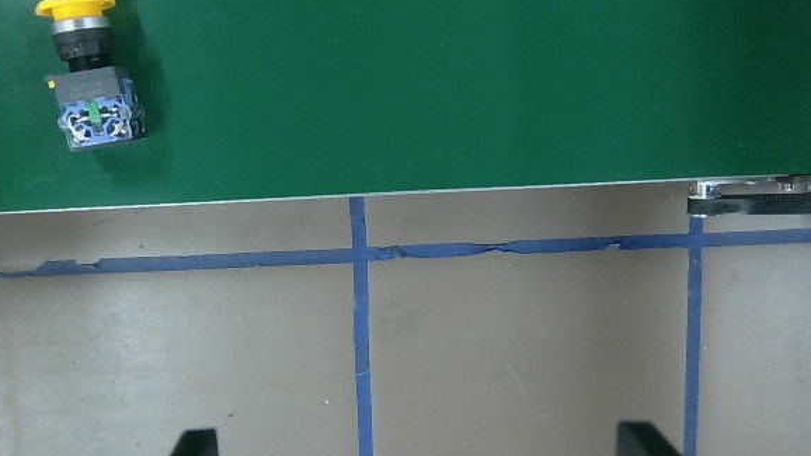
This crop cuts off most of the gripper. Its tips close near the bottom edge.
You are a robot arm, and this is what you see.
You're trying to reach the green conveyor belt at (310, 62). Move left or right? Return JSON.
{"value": "left"}
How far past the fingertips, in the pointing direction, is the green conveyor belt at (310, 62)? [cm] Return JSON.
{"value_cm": 22.0}
